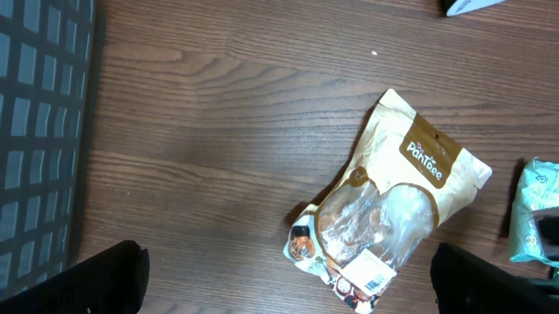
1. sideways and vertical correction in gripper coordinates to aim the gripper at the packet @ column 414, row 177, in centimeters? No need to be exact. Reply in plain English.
The in-plane displacement from the gripper axis to the packet @ column 414, row 177 amounts to 14cm to the right and 8cm down.
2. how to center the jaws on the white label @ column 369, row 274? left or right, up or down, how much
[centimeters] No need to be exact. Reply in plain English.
Translate 9cm to the right and 17cm down.
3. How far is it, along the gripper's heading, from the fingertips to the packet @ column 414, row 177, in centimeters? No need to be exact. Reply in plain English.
20cm more.
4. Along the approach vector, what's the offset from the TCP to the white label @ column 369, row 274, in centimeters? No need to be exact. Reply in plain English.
Something like 15cm.
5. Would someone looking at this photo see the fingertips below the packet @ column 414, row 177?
Yes.
